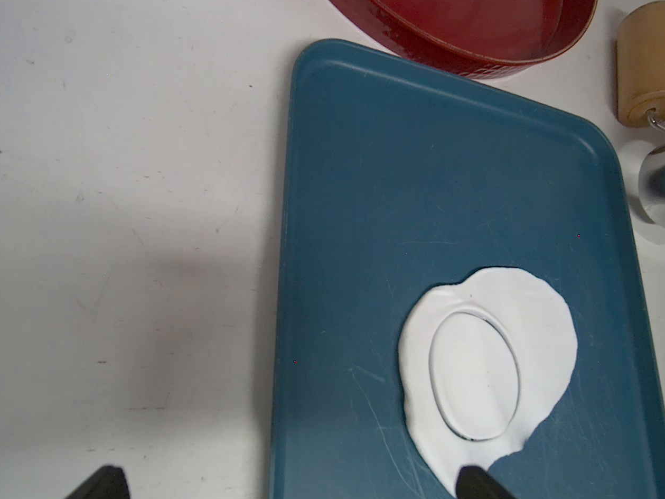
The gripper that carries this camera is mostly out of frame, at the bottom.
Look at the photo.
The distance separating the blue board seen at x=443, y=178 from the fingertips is 7.9in.
